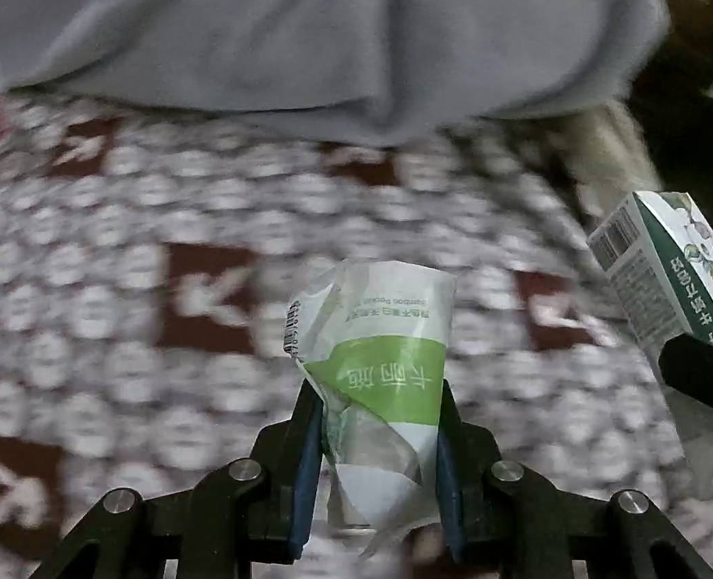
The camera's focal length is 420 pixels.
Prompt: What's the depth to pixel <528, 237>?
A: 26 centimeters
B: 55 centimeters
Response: A

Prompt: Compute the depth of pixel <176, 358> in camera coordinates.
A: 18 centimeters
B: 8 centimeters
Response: A

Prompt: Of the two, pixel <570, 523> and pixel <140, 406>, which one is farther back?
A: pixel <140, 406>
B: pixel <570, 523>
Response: A

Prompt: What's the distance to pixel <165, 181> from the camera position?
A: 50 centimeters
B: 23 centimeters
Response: B

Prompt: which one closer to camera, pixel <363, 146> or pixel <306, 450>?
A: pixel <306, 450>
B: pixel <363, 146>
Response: A

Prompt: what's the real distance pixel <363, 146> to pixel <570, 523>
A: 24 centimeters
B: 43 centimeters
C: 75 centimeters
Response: A

